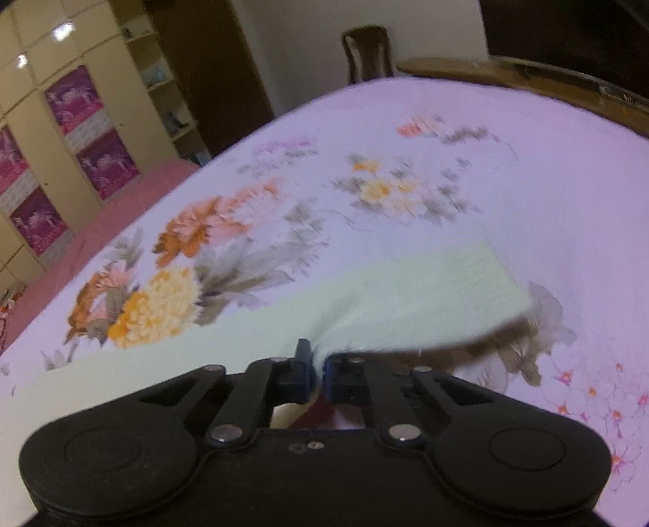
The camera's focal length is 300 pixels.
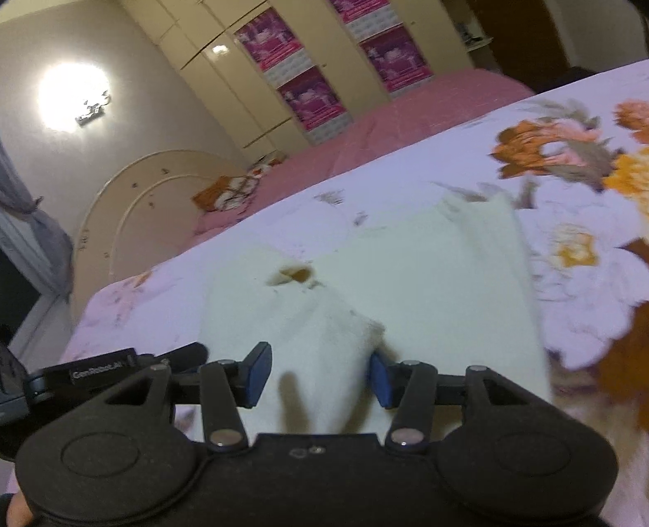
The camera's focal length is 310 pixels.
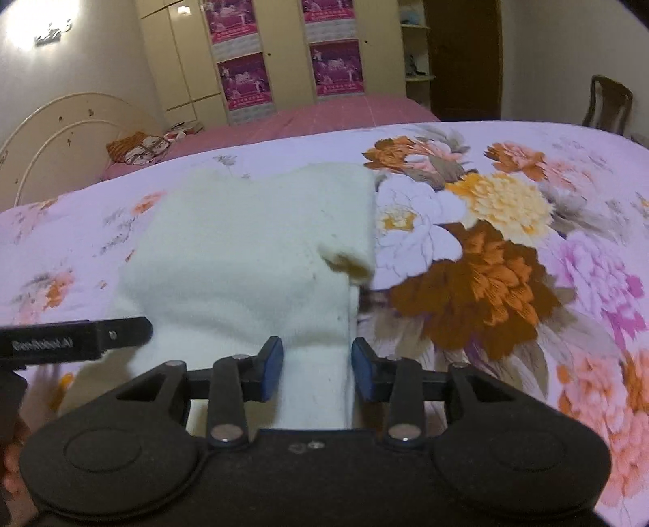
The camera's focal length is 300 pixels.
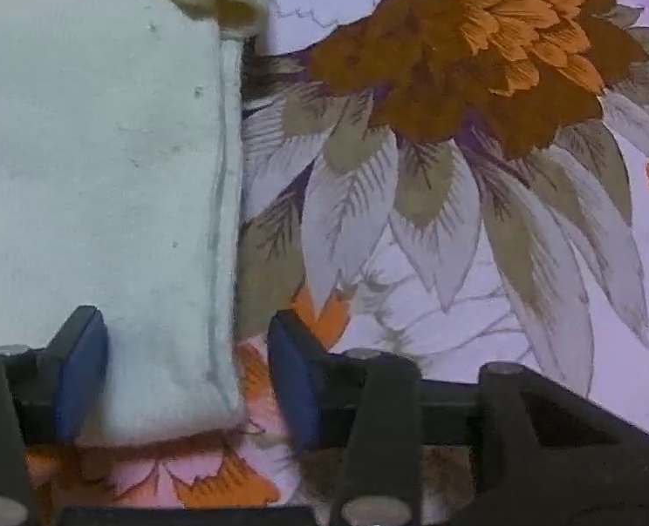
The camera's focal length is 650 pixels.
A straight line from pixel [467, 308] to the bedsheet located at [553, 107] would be 8 cm long.
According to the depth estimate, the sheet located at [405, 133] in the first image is 33 cm from the camera.
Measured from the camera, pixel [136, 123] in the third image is 172 cm away.
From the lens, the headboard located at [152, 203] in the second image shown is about 157 cm away.
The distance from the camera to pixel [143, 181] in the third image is 44 cm.
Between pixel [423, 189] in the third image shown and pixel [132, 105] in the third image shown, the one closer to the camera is pixel [423, 189] in the third image shown.
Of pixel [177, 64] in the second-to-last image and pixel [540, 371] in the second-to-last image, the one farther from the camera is pixel [177, 64] in the second-to-last image.
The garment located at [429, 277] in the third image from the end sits 20 cm from the camera.
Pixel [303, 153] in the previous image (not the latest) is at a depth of 39 cm.
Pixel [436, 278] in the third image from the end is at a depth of 19 cm.
